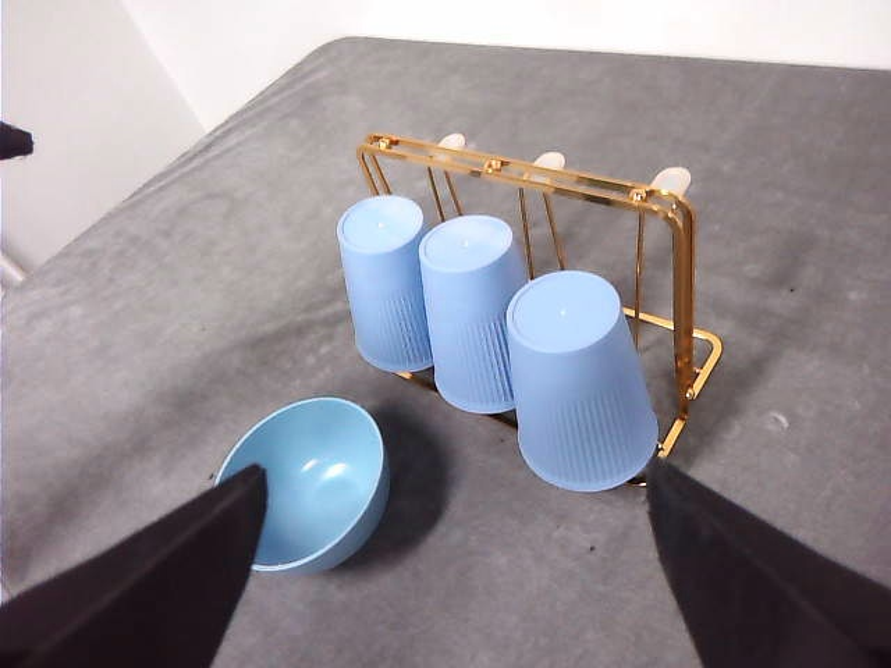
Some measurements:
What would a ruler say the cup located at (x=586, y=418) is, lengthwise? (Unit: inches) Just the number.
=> 4.7
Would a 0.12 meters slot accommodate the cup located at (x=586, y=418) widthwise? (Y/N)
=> Y
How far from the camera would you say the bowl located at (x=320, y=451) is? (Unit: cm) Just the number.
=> 45.4
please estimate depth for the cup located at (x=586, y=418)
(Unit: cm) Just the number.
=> 31.3
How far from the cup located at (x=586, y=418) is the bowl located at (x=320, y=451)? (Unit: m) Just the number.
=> 0.220
